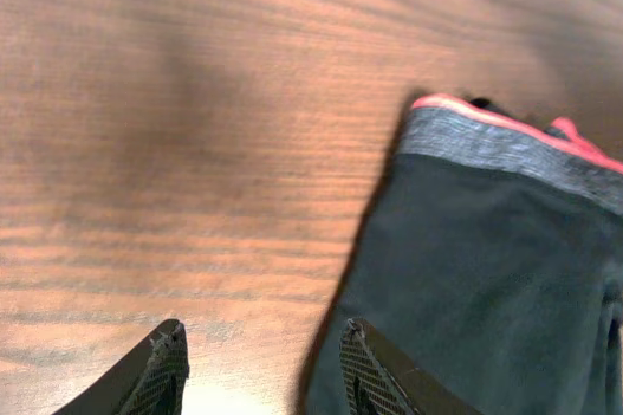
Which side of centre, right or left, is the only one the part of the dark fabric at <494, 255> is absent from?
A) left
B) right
A
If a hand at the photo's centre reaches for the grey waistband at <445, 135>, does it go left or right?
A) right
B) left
A
